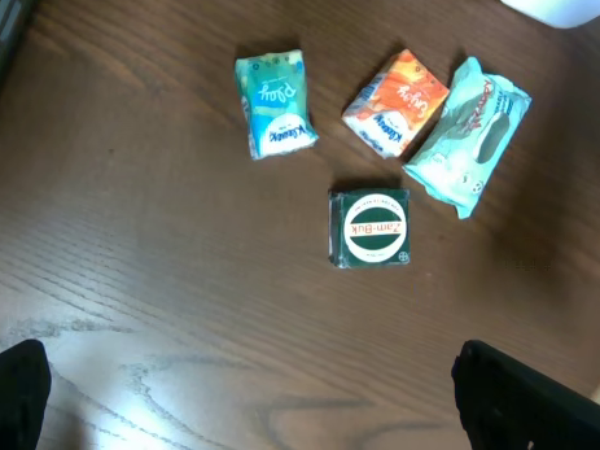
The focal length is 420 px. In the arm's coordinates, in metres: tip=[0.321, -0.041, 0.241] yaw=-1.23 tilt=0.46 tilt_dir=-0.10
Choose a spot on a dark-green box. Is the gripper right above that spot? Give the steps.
Dark-green box: pixel (369, 210)
Where the gripper would land: (182, 245)
Gap right in the picture ~ 0.148 m
Gap up in the picture ~ 0.030 m
Picture right, in the arm's axes = (cos(yaw), sin(yaw)) = (cos(-1.23), sin(-1.23)) = (0.334, -0.942)
Picture up, in the arm's axes = (-sin(yaw), cos(yaw)) = (0.942, 0.334)
Move = gap right * picture right + gap up * picture up = 0.148 * (0.334, -0.942) + 0.030 * (0.942, 0.334) = (0.078, -0.129) m
New position = tip + move = (0.321, -0.041) + (0.078, -0.129) = (0.399, -0.170) m
Length of the move = sqrt(0.078**2 + (-0.129)**2) = 0.151 m
Lined up (within 0.02 m)? 0.151 >= 0.02, so no
